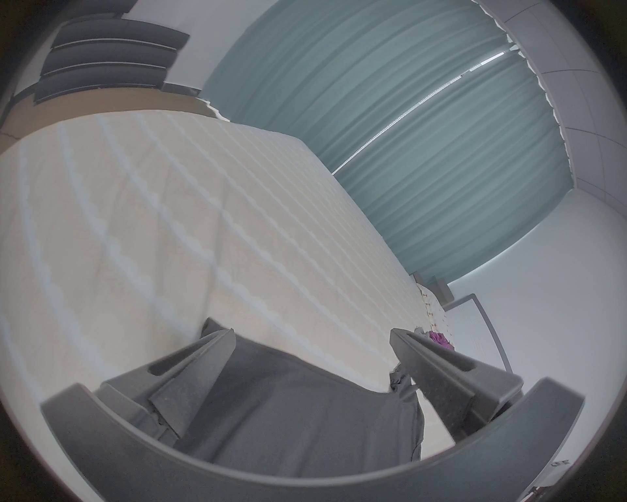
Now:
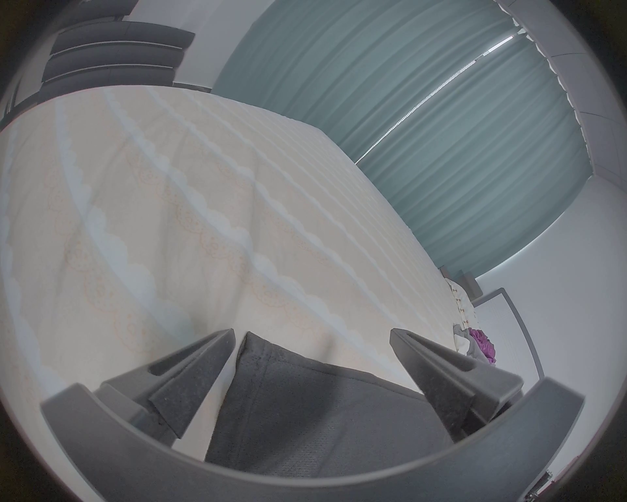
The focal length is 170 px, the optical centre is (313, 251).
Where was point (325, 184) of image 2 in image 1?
[289, 202]
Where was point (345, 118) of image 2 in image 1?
[327, 128]
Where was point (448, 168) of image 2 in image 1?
[424, 179]
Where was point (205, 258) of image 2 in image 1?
[185, 270]
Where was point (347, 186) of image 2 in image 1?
[314, 200]
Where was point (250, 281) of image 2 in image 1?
[212, 285]
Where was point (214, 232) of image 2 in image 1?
[190, 253]
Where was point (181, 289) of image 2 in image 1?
[170, 289]
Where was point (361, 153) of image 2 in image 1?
[340, 162]
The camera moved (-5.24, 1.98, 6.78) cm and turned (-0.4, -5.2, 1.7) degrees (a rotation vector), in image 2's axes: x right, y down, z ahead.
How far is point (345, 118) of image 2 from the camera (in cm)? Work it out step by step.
Match in image 1: (327, 128)
Lens distortion: too large to triangulate
Estimated depth: about 108.1 cm
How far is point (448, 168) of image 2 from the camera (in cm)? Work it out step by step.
Match in image 1: (424, 179)
Lens distortion: too large to triangulate
Estimated depth: about 99.9 cm
